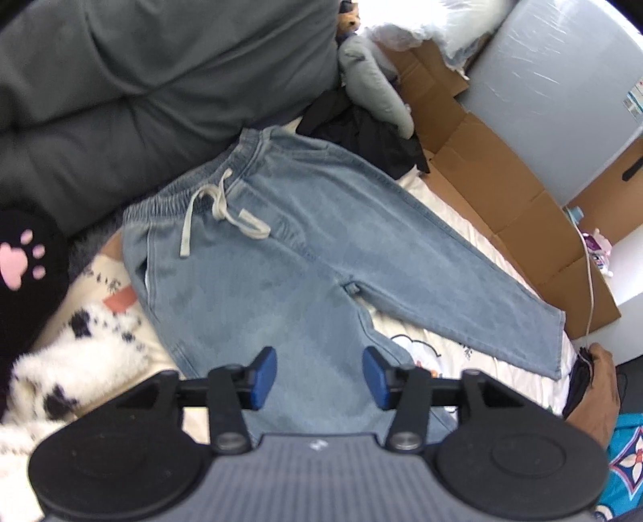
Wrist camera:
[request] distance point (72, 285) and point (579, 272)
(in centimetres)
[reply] Best guess: 116.0 centimetres.
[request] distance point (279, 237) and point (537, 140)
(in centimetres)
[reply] Best guess: 74.6 centimetres.
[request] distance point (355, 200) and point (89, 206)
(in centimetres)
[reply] Best guess: 49.2 centimetres.
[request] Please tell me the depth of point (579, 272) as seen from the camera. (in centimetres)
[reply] About 63.2 centimetres from the camera.
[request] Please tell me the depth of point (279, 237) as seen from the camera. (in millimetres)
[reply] I'd say 487 millimetres.
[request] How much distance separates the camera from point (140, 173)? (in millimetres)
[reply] 400 millimetres, roughly.
